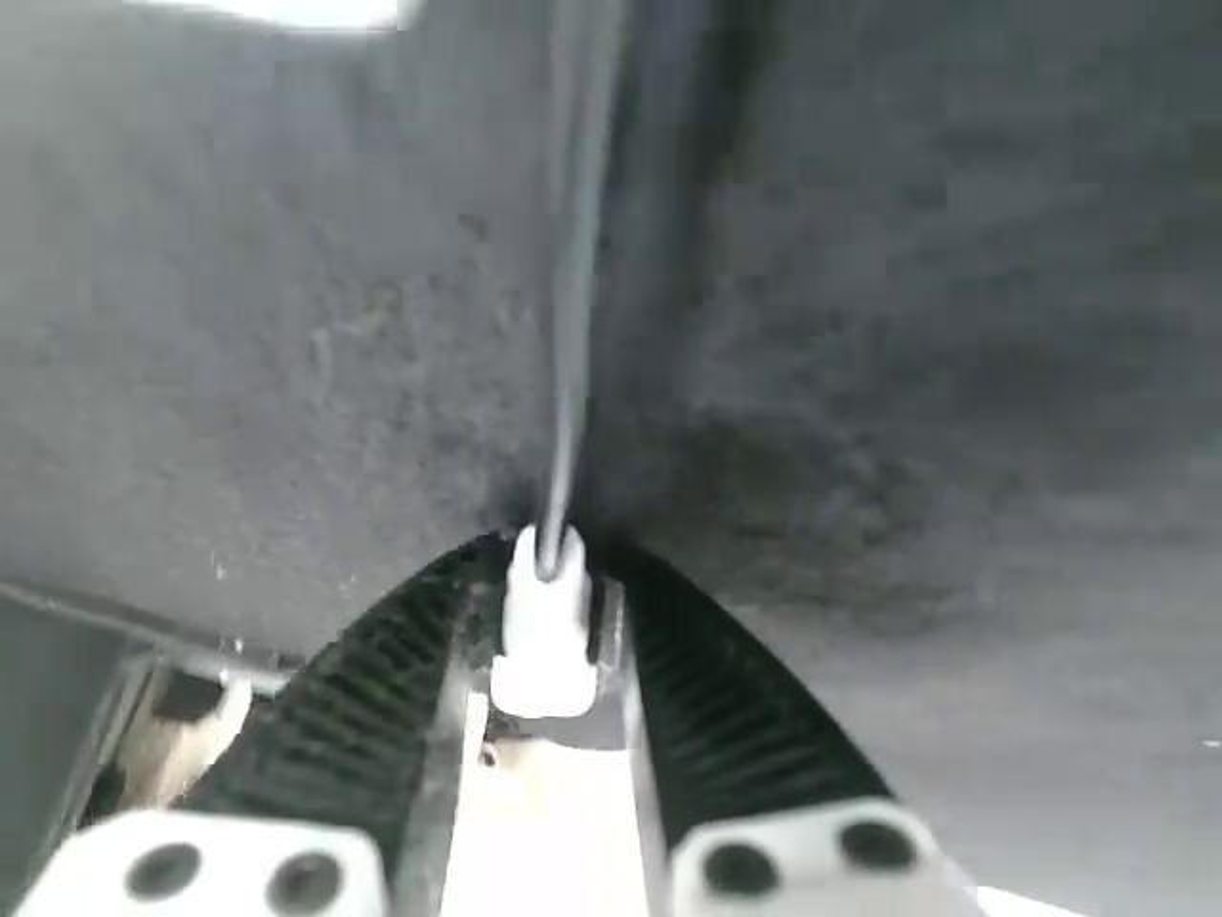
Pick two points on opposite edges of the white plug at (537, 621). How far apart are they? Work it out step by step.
Physical size ≈ 1.2 cm
Edge pixels: (505, 621), (589, 621)
Size in the image = 589 - 505 = 84 px
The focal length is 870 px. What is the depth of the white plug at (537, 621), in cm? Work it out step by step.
Distance from the camera = focal length * physical size / size in the image = 870 * 1.2 / 84 = 12.4 cm
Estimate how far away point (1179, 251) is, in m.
0.064
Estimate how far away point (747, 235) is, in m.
0.070
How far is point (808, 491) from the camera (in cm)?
10.4
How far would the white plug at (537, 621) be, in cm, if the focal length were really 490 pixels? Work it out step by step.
Distance from the camera = focal length * physical size / size in the image = 490 * 1.2 / 84 = 7.0 cm
